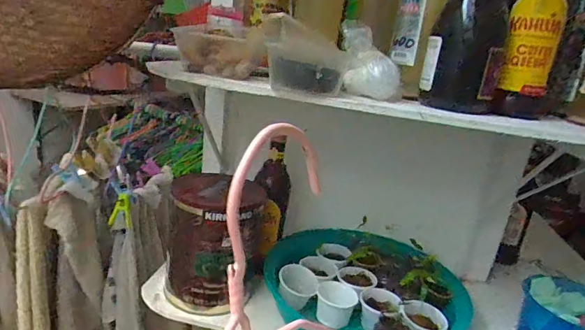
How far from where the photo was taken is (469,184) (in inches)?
35.99

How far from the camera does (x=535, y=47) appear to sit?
0.51m

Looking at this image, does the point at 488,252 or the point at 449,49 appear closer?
the point at 449,49

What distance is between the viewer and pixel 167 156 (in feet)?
2.88

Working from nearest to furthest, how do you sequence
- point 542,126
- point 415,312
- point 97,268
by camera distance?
point 542,126
point 415,312
point 97,268

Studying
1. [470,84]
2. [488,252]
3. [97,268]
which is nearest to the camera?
[470,84]

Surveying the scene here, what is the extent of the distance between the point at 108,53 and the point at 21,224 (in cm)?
33.5

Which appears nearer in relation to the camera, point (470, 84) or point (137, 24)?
point (137, 24)

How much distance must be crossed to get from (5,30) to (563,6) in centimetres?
64.6

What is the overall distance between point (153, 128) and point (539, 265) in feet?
3.27

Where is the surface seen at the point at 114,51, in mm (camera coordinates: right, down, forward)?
(-211, -134, 475)

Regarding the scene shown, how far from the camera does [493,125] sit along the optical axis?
0.48m

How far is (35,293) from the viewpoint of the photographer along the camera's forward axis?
0.67m

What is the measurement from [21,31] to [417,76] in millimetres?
501

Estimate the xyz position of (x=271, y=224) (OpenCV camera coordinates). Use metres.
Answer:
(-0.041, 0.113, 0.766)

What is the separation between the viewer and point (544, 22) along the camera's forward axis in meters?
0.50

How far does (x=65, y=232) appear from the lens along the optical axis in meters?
0.66

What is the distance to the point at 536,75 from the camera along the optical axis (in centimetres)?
53.5

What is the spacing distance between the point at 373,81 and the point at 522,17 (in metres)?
0.21

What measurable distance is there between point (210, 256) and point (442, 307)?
409 millimetres

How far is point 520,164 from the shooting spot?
87.7 centimetres

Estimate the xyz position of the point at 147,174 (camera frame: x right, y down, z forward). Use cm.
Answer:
(-31.2, 2.0, 86.6)

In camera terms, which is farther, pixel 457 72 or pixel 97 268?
pixel 97 268
